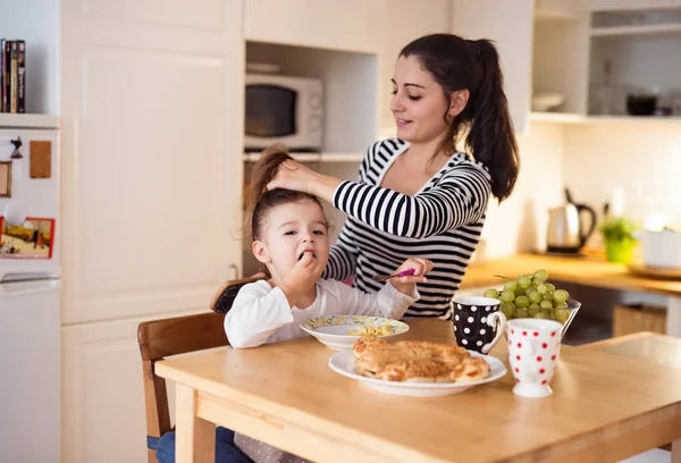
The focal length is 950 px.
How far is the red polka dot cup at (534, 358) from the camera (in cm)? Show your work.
Edges: (534, 318), (534, 398)
Real size ~ 12.1 cm
Size in the image = 398 - 318 = 80 px
Depth = focal length * real size / size in the image = 950 * 12.1 / 80 = 143.7 cm
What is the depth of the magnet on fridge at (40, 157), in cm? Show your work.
Edges: (40, 140), (40, 178)
Real size ~ 10.9 cm
Size in the image = 178 - 140 = 38 px
Depth = focal length * real size / size in the image = 950 * 10.9 / 38 = 272.5 cm
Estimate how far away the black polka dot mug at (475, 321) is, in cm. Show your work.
Edges: (482, 296), (482, 353)
Real size ~ 9.8 cm
Size in the image = 353 - 296 = 57 px
Depth = focal length * real size / size in the image = 950 * 9.8 / 57 = 163.3 cm
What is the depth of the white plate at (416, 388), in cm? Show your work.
Edges: (328, 367), (507, 369)
Real size ~ 26.4 cm
Size in the image = sqrt((507 - 328)**2 + (369 - 367)**2) = 179 px
Depth = focal length * real size / size in the image = 950 * 26.4 / 179 = 140.1 cm
